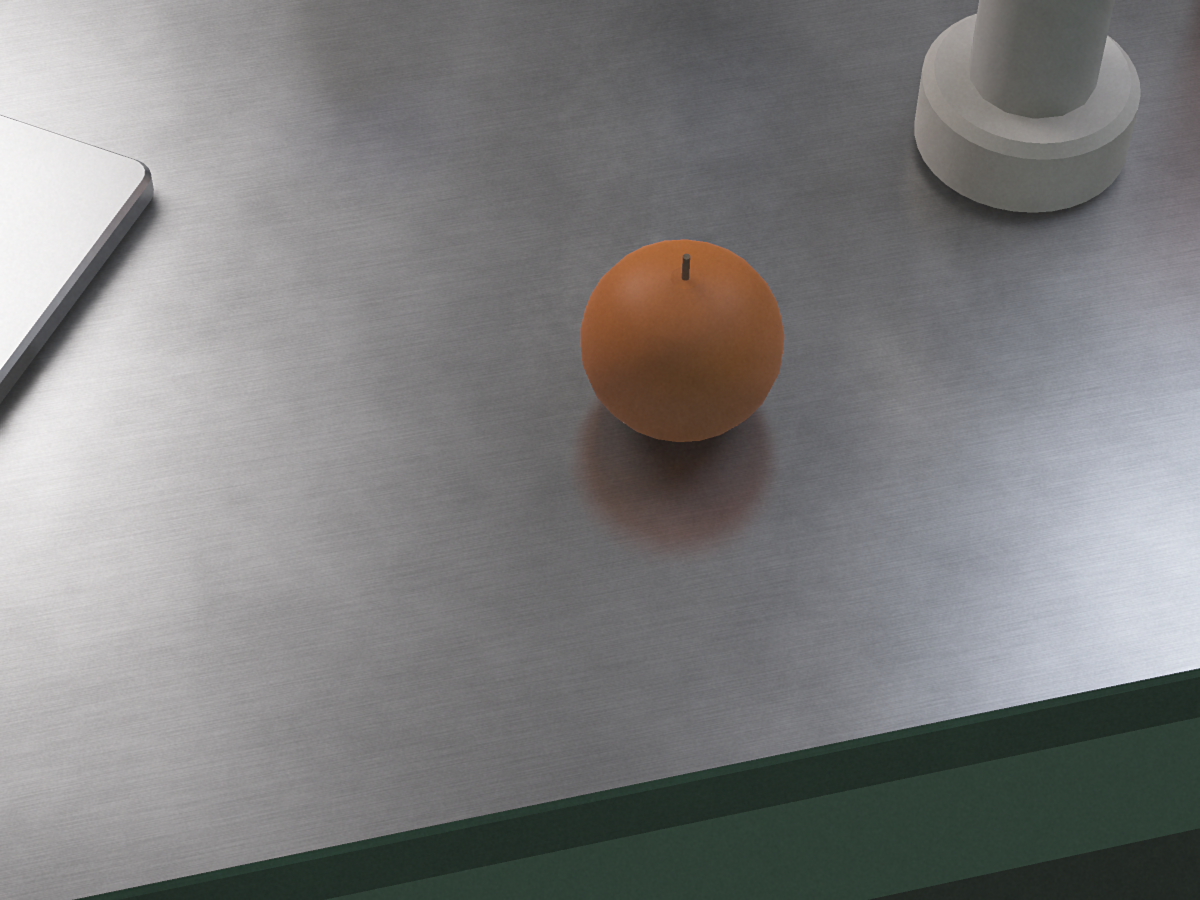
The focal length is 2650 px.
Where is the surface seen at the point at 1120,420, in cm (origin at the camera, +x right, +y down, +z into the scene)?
(17.6, -1.0, 89.9)

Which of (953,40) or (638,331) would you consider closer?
(638,331)

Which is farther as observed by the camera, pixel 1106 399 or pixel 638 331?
pixel 1106 399

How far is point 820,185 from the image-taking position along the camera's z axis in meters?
0.97

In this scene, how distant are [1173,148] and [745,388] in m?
0.23

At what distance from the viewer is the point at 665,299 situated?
85.0 centimetres

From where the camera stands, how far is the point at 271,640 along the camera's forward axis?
33.08 inches

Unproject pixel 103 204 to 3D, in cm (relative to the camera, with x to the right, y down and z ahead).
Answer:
(-17.6, -8.7, 94.0)

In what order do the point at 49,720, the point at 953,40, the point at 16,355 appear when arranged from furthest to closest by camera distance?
the point at 953,40, the point at 16,355, the point at 49,720

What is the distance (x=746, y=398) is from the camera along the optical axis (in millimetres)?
860

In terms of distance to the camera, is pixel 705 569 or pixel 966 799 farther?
pixel 705 569

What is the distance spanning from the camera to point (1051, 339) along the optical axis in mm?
921

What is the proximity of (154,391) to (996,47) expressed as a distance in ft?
1.03

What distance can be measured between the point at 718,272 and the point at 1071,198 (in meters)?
0.16

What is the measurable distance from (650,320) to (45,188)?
0.24m

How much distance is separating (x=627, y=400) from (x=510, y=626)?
0.271 feet

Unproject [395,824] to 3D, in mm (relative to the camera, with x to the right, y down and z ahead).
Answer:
(-62, 113, 800)

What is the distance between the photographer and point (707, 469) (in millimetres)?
884

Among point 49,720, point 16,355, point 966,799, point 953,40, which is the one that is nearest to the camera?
point 966,799

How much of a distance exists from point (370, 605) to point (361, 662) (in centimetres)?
2.2

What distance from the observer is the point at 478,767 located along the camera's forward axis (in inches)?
31.98

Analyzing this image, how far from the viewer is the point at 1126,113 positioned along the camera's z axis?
0.94 meters

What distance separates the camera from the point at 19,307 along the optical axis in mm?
910
